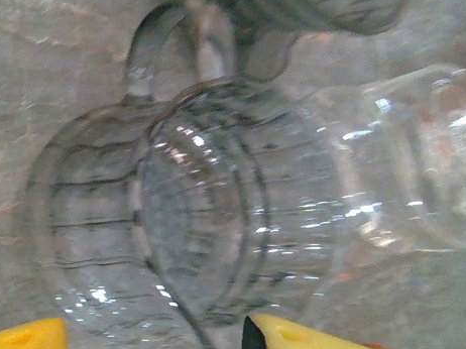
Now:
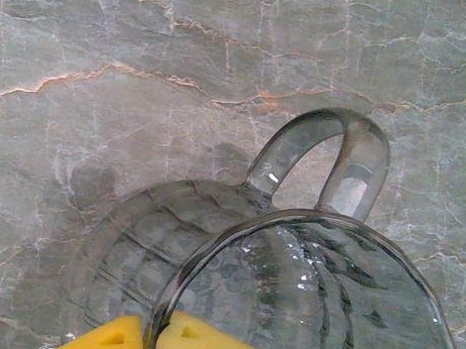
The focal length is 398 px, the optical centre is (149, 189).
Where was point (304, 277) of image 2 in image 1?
moved
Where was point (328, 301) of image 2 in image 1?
moved
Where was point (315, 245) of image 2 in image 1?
moved
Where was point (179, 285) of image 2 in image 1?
moved
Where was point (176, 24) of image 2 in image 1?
out of view
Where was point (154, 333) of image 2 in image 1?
on the gripper
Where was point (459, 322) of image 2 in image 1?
out of view
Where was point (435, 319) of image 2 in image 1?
moved
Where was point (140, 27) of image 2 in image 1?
out of view
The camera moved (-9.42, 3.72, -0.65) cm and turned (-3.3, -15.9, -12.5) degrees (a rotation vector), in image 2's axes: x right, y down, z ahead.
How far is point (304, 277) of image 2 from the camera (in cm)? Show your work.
Match in image 1: it moved, so can't triangulate
Estimated depth ≈ 13.5 cm
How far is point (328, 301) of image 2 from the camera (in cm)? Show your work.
Match in image 1: it moved, so can't triangulate
Estimated depth ≈ 12.8 cm
